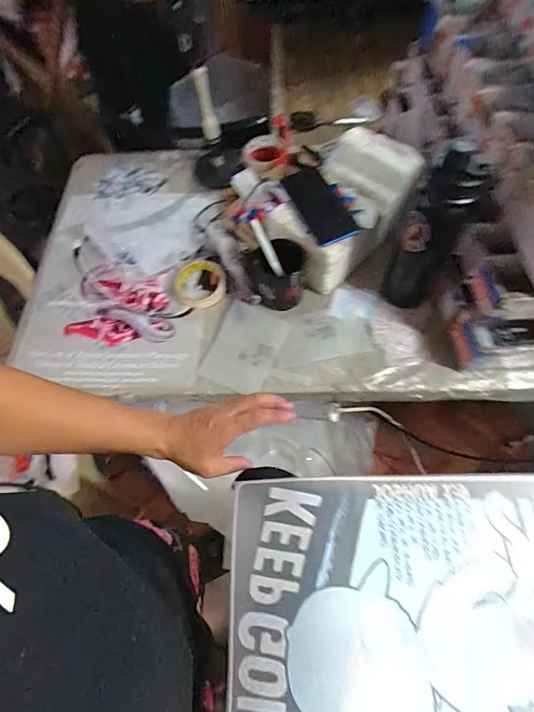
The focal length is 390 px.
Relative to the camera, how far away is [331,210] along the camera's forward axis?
2.161 feet

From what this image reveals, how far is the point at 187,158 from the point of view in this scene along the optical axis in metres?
0.916

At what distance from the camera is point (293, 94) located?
103.8 cm

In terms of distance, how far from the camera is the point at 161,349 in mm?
681

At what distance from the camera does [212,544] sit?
3.854 feet

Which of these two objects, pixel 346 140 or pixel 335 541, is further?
pixel 346 140

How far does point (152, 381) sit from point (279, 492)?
304 millimetres

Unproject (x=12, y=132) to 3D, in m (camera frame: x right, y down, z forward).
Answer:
(-1.158, -1.017, 1.782)

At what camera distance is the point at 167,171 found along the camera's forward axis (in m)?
0.882

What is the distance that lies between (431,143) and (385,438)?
0.741m

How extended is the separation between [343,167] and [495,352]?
1.271 feet

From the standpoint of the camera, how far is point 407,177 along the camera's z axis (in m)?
0.649

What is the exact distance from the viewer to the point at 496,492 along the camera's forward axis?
1.389ft

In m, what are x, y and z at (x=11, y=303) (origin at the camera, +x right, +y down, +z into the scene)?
(-0.562, -0.116, 0.863)

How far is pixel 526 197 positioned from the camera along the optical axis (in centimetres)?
48.9

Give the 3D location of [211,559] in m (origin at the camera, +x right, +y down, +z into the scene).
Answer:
(-0.165, 0.607, 1.167)

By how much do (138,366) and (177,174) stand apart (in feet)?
1.589

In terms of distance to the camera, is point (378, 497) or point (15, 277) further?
point (15, 277)

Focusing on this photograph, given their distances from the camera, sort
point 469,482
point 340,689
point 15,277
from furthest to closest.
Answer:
point 15,277
point 469,482
point 340,689

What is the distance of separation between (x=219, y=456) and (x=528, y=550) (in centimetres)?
33.9

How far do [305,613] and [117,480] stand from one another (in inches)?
40.97

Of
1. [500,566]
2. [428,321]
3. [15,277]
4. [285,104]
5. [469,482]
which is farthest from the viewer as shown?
[285,104]

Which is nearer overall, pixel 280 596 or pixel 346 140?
pixel 280 596
